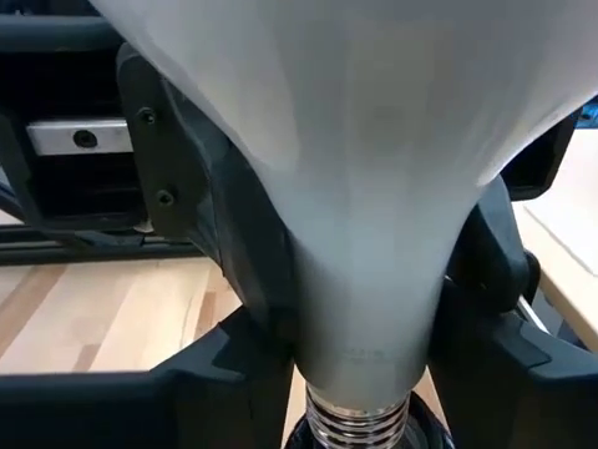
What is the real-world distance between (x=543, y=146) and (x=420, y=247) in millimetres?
111

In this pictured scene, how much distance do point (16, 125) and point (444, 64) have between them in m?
0.118

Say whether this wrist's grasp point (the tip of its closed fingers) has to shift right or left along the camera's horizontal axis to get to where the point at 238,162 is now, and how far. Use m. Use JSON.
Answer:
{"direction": "left", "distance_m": 0.032}

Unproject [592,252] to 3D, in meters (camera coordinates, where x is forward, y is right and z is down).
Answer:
(0.528, 0.412, 0.040)

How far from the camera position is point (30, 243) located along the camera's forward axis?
58.2 centimetres

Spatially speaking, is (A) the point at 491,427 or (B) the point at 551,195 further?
(B) the point at 551,195

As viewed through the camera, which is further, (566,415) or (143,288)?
(143,288)

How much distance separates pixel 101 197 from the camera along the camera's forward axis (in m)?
0.139

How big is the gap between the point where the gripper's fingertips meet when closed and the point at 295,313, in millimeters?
39

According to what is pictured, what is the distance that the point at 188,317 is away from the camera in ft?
1.532

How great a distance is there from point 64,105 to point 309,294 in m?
0.096

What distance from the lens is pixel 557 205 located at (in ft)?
2.130

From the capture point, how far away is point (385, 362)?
3.26 inches

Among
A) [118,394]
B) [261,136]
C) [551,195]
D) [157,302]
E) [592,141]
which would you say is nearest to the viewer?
[118,394]

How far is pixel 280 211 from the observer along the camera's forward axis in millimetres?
73

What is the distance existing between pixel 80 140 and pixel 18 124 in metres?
0.015

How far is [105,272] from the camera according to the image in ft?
1.799

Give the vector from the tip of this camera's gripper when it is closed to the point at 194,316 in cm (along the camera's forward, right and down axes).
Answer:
(36.1, -13.7, 8.6)

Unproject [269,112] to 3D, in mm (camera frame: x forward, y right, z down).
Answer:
(58, -4, -16)

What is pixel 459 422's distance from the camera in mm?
78

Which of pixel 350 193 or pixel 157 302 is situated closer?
pixel 350 193

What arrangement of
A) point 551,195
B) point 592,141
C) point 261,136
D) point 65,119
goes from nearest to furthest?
point 261,136 < point 65,119 < point 551,195 < point 592,141

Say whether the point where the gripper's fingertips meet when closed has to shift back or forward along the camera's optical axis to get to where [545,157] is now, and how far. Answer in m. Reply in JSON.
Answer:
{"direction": "forward", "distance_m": 0.042}

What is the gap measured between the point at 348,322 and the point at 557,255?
0.570 metres

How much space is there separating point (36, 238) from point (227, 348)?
2.065 feet

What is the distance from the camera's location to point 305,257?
75mm

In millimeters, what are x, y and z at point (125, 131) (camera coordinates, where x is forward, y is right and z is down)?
(124, -51, -28)
